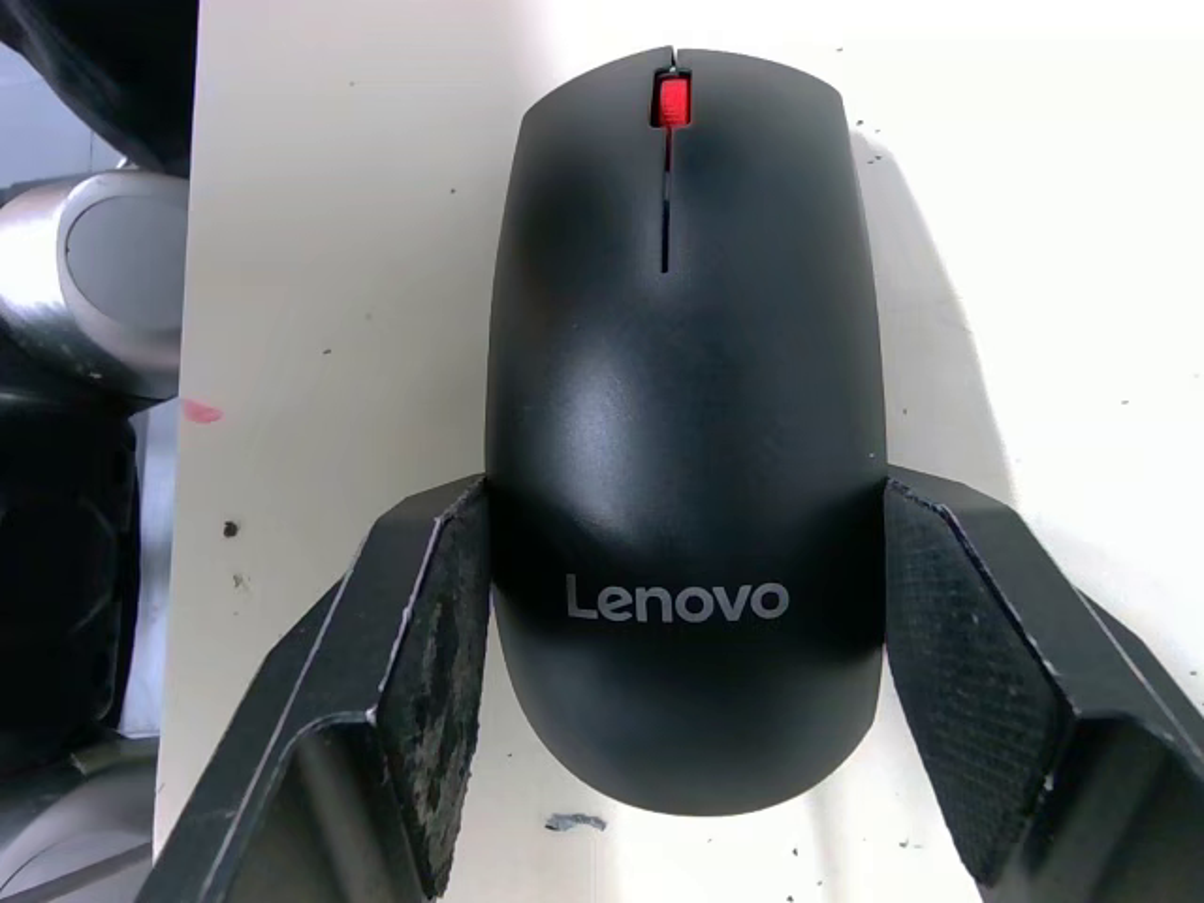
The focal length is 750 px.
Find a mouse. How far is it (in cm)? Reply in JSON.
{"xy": [687, 418], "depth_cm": 8.6}
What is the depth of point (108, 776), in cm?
26.3
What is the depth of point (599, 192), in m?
0.10
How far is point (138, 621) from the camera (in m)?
0.29
